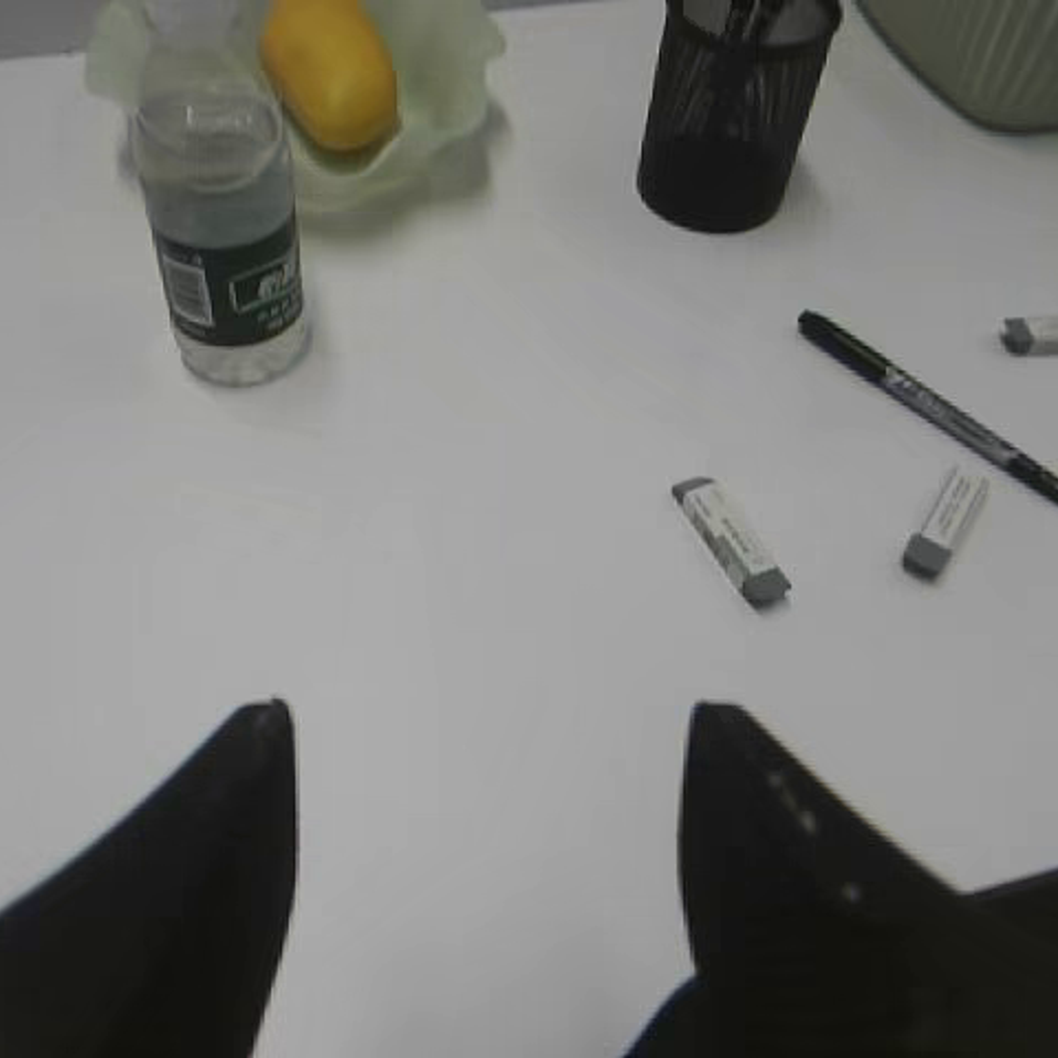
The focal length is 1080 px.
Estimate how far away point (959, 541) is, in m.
0.438
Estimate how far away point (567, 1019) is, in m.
0.320
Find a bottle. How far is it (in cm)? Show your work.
Location: (206, 131)
Endpoints: (145, 203), (290, 174)
Apparent size = sqrt((290 - 145)^2 + (203 - 174)^2) = 148 px
Real size: about 5.5 cm
Depth = focal length * real size / apparent size = 1080 * 5.5 / 148 = 40.1 cm
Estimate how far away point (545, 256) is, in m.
0.539
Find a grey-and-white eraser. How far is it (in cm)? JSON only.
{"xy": [935, 541], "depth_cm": 42.5}
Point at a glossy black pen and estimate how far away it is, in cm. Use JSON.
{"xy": [871, 364], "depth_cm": 49.0}
